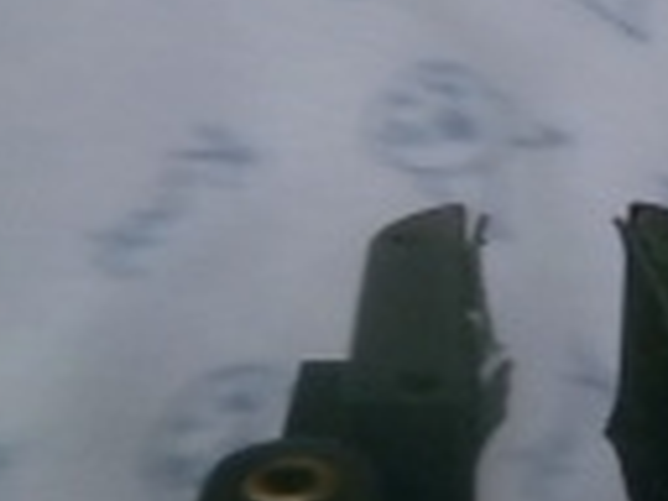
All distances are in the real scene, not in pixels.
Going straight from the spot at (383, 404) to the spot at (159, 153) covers 9 cm.
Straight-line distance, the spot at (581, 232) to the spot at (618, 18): 4 cm.
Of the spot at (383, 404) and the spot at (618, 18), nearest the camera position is the spot at (383, 404).
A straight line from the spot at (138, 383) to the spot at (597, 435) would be 6 cm long.
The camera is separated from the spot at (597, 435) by 14 cm.
